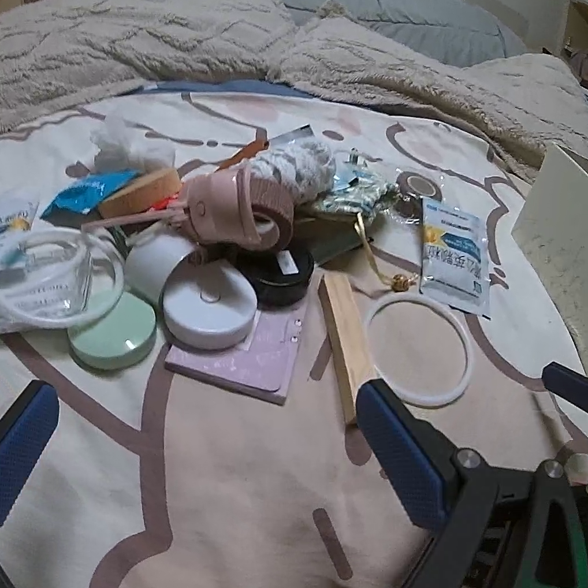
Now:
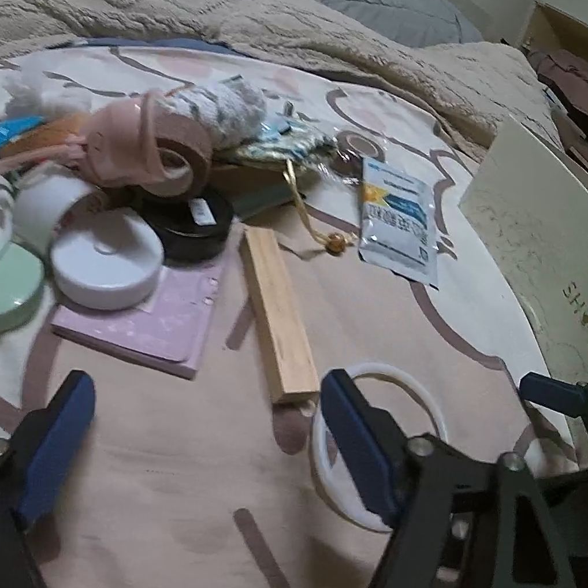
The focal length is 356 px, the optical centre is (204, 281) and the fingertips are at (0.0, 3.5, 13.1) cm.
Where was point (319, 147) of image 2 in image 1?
[383, 195]
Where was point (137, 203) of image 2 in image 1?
[232, 256]
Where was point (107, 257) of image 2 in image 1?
[211, 306]
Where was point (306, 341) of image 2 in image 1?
[375, 372]
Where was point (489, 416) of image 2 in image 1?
[532, 433]
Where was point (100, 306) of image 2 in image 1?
[207, 346]
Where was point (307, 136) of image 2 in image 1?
[373, 188]
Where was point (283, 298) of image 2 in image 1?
[356, 335]
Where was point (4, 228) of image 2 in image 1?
[115, 277]
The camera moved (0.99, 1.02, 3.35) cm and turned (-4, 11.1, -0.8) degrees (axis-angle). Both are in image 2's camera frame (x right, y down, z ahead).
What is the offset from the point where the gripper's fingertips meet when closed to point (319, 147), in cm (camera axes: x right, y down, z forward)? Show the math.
In image 1: (383, 195)
Lens distortion: too large to triangulate
Depth by eye ≈ 20.8 cm
Right of the camera ≈ 7.3 cm
Down from the camera ≈ -8.7 cm
From the fingertips = (right, down, depth) − fingertips = (7.3, -8.7, 20.8) − (0.0, 3.5, 13.1) = (7.3, -12.2, 7.7) cm
Would closing now pinch that exact spot? no
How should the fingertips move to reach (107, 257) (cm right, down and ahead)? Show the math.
In image 1: (211, 306)
Lens distortion: too large to triangulate
Depth by eye ≈ 15.2 cm
Right of the camera ≈ -4.3 cm
Down from the camera ≈ -1.1 cm
From the fingertips = (right, down, depth) − fingertips = (-4.3, -1.1, 15.2) − (0.0, 3.5, 13.1) = (-4.3, -4.6, 2.1) cm
Would closing now pinch that exact spot? no
